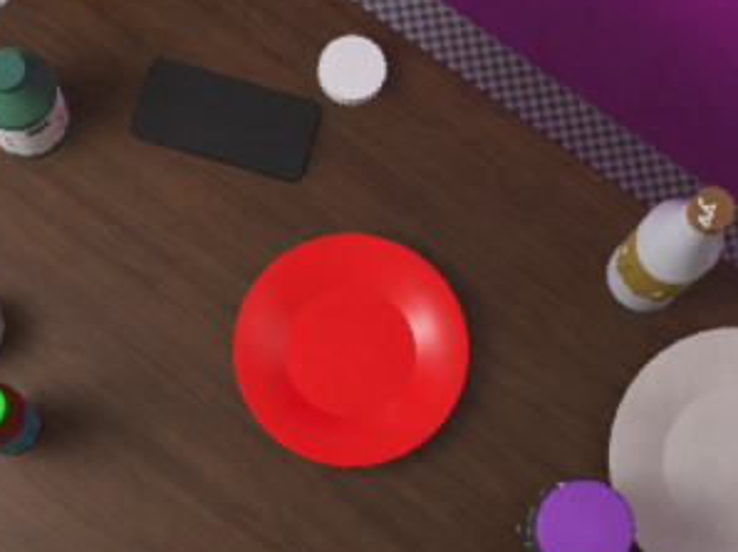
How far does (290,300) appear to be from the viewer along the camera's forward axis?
1.356 metres

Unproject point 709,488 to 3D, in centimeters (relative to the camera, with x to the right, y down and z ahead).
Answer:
(27.0, 16.9, 134.7)

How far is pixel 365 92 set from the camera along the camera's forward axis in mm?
1385

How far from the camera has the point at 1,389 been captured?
1230mm

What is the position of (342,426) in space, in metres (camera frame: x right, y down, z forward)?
(-0.020, 0.119, 1.339)

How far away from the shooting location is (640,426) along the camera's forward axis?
1.345 metres

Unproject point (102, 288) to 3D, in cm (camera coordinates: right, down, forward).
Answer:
(-21.2, 1.0, 135.9)

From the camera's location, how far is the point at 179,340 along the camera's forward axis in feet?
4.442

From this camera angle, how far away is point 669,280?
4.125 feet

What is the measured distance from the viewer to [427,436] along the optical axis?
132.9 cm

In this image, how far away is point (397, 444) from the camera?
4.361 feet

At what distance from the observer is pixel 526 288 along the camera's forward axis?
54.17 inches
